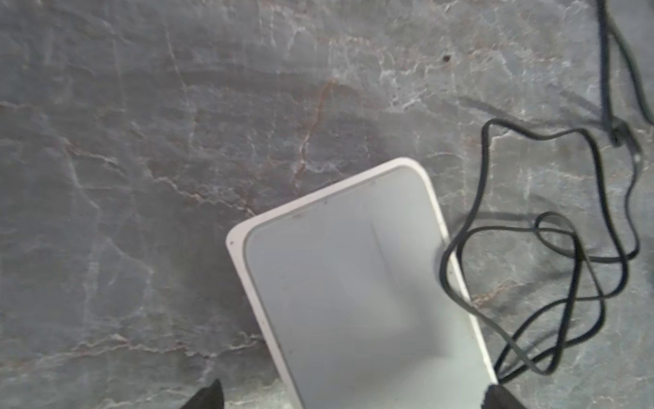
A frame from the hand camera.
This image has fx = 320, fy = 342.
In the real scene, pixel (231, 400) and pixel (84, 400) are separated by 45 mm, point to point.
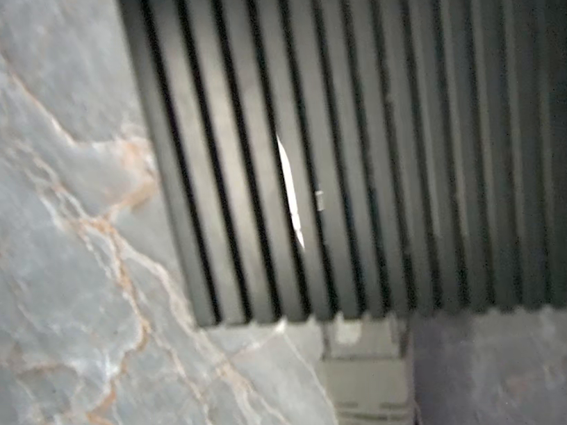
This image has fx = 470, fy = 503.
In the real scene, pixel (547, 396) and pixel (262, 231) are separated by 65 mm, point to point.
